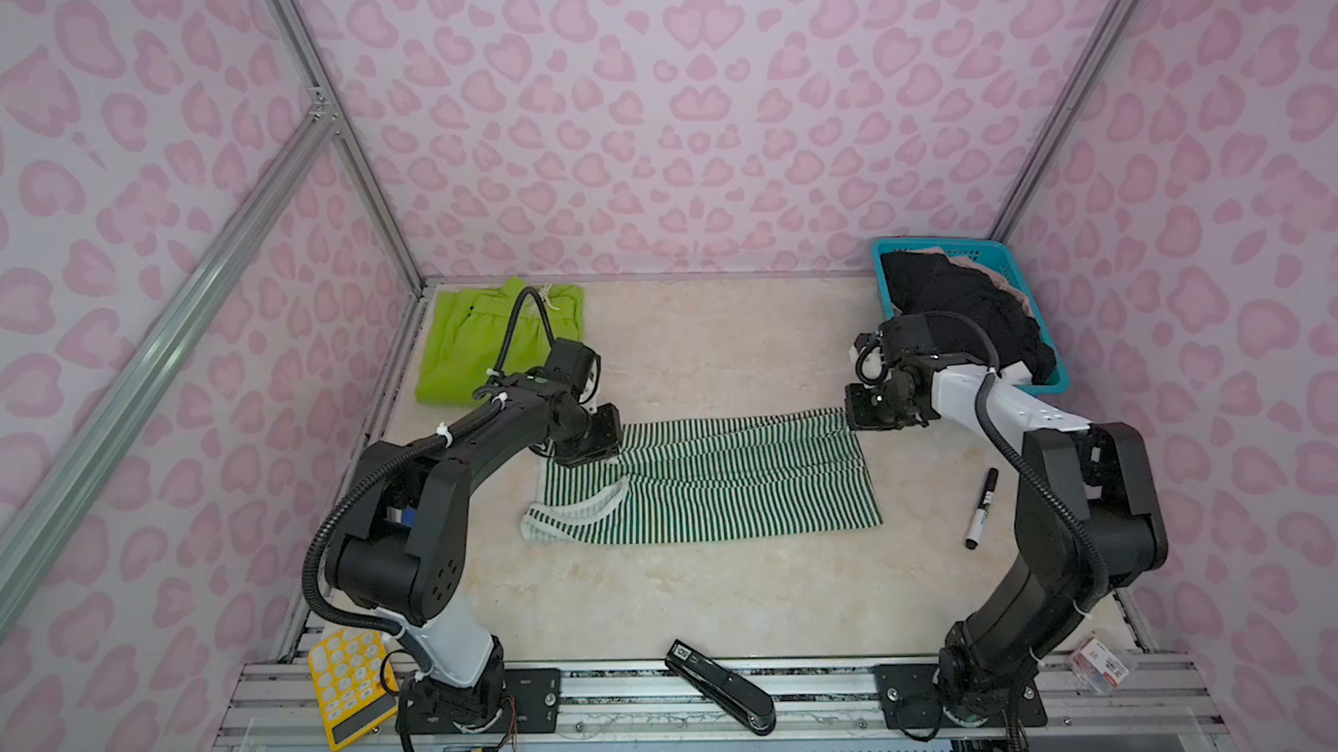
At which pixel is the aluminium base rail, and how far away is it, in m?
(1164, 716), 0.735 m
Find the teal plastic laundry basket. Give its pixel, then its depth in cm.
(997, 259), 113.2 cm
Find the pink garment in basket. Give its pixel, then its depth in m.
(963, 260), 1.147 m
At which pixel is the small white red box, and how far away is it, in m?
(1094, 666), 0.753 m
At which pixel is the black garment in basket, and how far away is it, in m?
(1013, 339), 0.993 m
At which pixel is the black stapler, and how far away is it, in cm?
(744, 701), 69.8 cm
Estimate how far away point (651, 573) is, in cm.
85.4
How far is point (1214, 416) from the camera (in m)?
0.747
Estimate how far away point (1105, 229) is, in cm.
92.4
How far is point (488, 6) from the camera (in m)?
0.869
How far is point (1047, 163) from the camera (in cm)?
102.6
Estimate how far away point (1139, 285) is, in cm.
86.4
